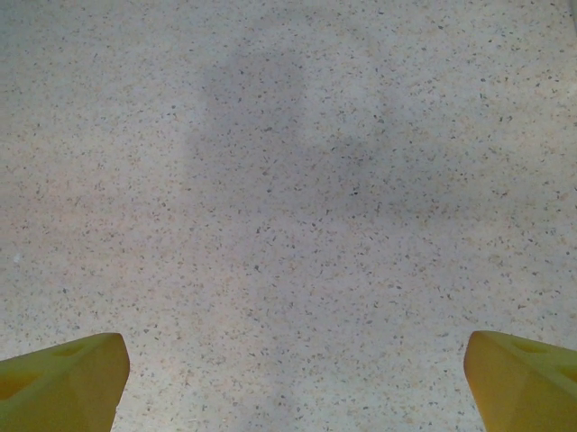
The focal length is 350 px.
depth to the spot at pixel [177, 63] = 375 mm
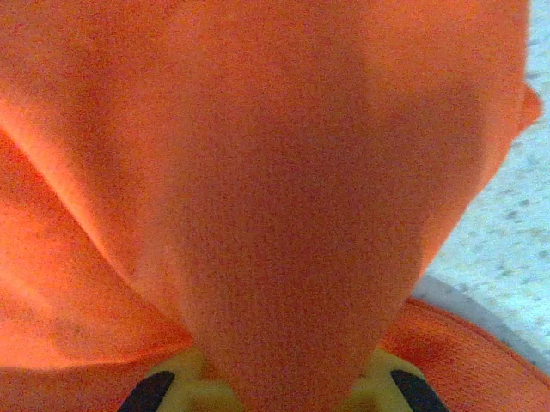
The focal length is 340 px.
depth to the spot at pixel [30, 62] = 101 mm
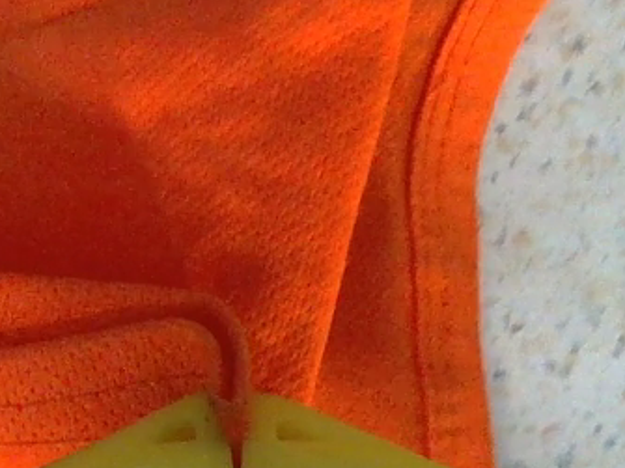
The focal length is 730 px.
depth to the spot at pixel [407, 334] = 137 mm
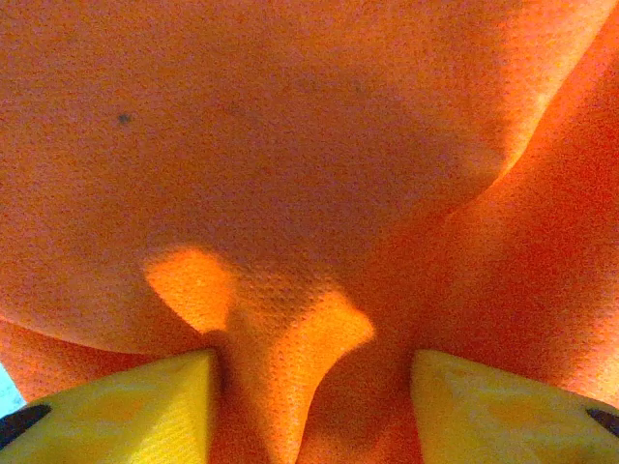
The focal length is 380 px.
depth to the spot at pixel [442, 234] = 90 mm
